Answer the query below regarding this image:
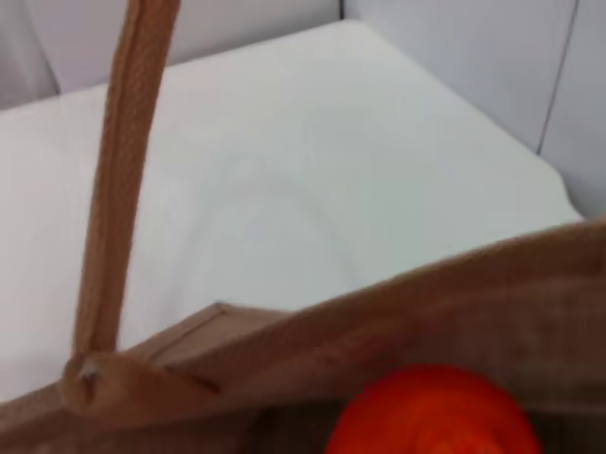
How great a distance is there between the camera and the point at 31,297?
1.508 feet

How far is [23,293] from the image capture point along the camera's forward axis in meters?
0.46

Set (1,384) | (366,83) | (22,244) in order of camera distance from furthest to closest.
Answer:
1. (366,83)
2. (22,244)
3. (1,384)

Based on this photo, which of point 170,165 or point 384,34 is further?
point 384,34

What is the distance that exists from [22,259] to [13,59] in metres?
0.31

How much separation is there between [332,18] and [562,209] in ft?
1.60

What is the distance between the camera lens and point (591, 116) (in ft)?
1.58

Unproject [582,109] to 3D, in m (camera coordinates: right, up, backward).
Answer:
(0.230, 0.100, -0.487)

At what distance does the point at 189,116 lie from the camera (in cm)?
64.5

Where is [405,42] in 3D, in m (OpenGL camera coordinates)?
(0.119, 0.231, -0.714)

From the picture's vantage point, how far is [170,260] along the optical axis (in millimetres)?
480

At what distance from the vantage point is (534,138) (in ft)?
1.82

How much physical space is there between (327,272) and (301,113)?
0.793ft

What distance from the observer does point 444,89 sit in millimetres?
653

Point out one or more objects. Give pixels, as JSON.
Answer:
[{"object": "handle", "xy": [124, 179]}]

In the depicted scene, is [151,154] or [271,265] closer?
[271,265]

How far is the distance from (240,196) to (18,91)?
0.36 m

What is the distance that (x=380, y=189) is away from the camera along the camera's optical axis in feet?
1.74
